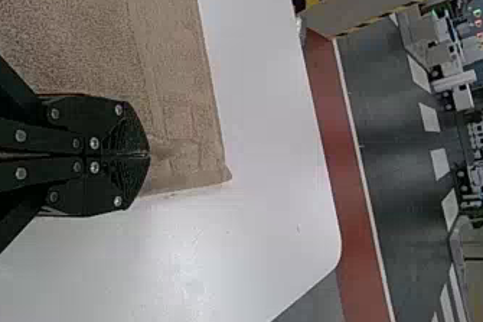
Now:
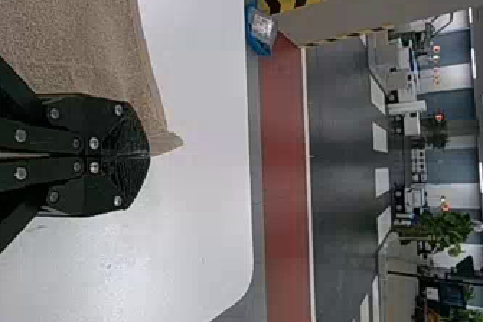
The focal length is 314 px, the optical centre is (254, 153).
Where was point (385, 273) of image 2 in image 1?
[462, 260]
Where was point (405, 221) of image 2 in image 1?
[474, 202]
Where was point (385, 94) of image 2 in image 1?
[427, 71]
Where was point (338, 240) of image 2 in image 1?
[403, 230]
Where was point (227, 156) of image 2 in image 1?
[300, 138]
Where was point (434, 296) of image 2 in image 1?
out of view
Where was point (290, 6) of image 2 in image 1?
[315, 0]
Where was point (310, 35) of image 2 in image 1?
[340, 24]
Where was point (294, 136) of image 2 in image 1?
[340, 129]
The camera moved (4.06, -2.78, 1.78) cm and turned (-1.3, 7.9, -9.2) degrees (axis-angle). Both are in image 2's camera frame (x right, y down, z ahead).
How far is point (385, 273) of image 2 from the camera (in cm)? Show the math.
Same point in image 1: (462, 260)
Lens distortion: small
Without the rotation = (462, 260) rotated by (1.3, -7.9, 9.2) degrees = (386, 271)
Disparity in y = 271 - 273 = -2 px, too small to triangulate
Estimated depth: about 598.6 cm
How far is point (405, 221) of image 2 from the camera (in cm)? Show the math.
Same point in image 1: (474, 202)
Lens distortion: small
Without the rotation = (474, 202) rotated by (1.3, -7.9, 9.2) degrees = (405, 220)
Disparity in y = 220 - 221 = -1 px, too small to triangulate
Estimated depth: about 828.8 cm
